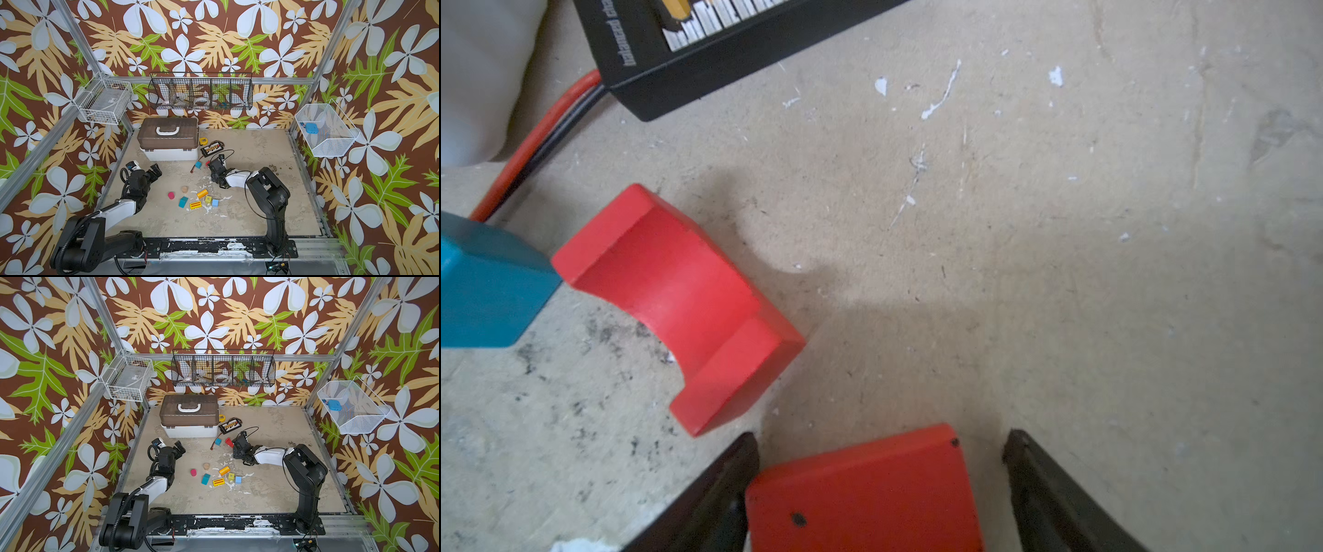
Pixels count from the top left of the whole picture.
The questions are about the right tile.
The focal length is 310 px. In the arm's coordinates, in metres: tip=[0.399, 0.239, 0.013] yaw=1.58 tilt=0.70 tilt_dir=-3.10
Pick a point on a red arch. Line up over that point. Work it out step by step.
Red arch: at (675, 306)
Going straight down, the gripper lands at: (878, 446)
Error right in the image ≈ -0.062 m
Error up in the image ≈ 0.041 m
Image right, in the arm's axes = (cos(yaw), sin(yaw)) = (cos(1.58), sin(1.58)) = (-0.009, 1.000)
Image up, in the arm's axes = (-sin(yaw), cos(yaw)) = (-1.000, -0.009)
Move = error right × image right + error up × image up = -0.062 × (-0.009, 1.000) + 0.041 × (-1.000, -0.009) = (-0.040, -0.062) m
Goal = tip + move = (0.399, 0.239) + (-0.040, -0.062) = (0.359, 0.177) m
Distance to move = √((-0.040)² + (-0.062)²) = 0.074 m
Lined up before the move (within 0.02 m)? 0.074 ≥ 0.02, so no
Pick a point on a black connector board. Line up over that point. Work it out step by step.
Black connector board: at (727, 47)
Going straight down, the gripper lands at: (878, 446)
Error right in the image ≈ -0.056 m
Error up in the image ≈ 0.132 m
Image right, in the arm's axes = (cos(yaw), sin(yaw)) = (cos(1.58), sin(1.58)) = (-0.009, 1.000)
Image up, in the arm's axes = (-sin(yaw), cos(yaw)) = (-1.000, -0.009)
Move = error right × image right + error up × image up = -0.056 × (-0.009, 1.000) + 0.132 × (-1.000, -0.009) = (-0.131, -0.057) m
Goal = tip + move = (0.399, 0.239) + (-0.131, -0.057) = (0.268, 0.182) m
Distance to move = √((-0.131)² + (-0.057)²) = 0.143 m
Lined up before the move (within 0.02 m)? 0.143 ≥ 0.02, so no
